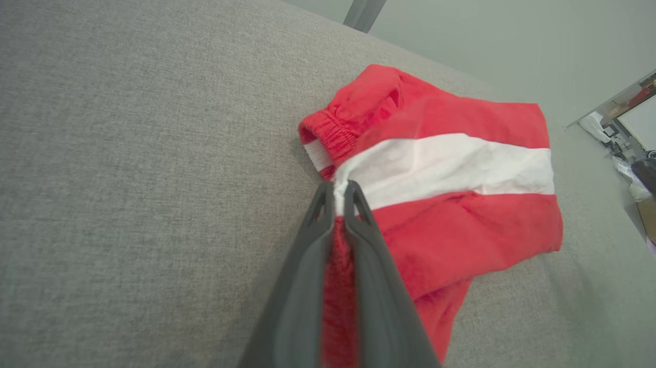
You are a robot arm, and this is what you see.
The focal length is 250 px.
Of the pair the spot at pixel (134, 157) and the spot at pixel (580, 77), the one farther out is the spot at pixel (580, 77).
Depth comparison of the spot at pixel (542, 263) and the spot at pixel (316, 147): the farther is the spot at pixel (542, 263).
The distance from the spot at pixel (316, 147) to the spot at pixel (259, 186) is 4.5 centimeters.
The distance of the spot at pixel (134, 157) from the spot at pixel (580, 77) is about 118.3 centimeters.
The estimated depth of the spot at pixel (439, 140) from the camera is 14.9 centimeters.
